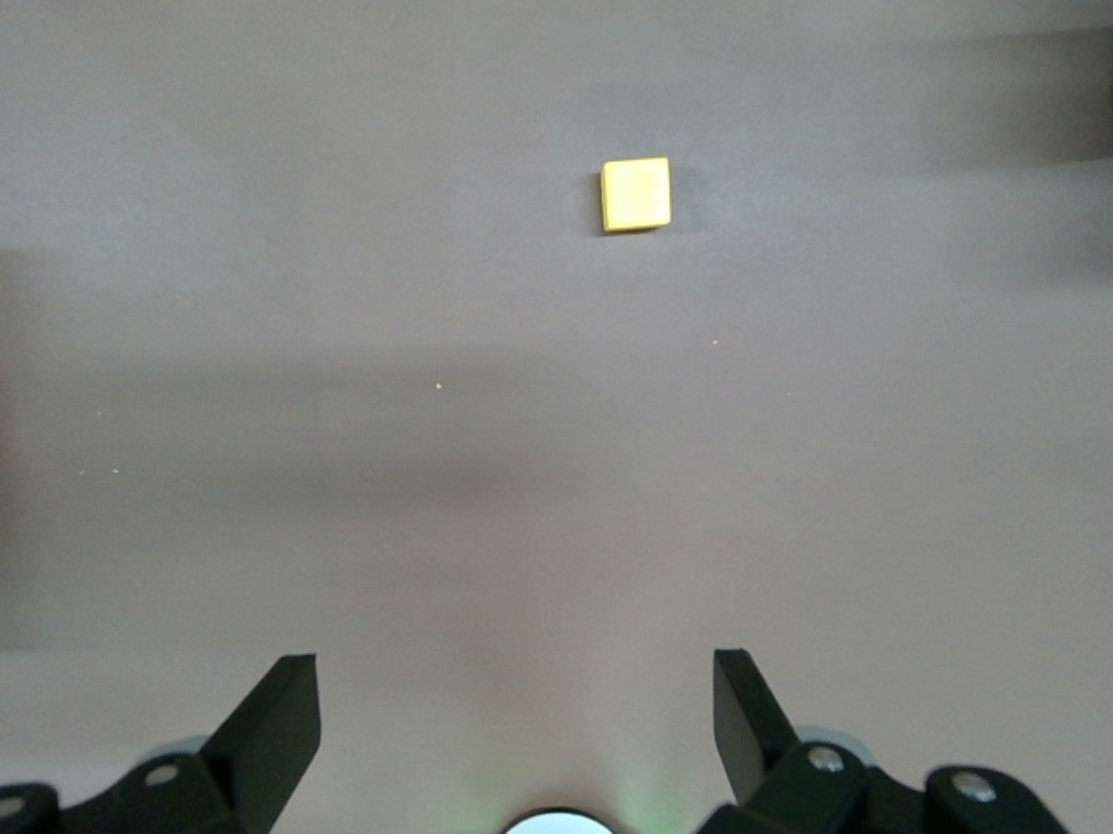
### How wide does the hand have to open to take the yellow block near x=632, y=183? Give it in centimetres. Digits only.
5.3

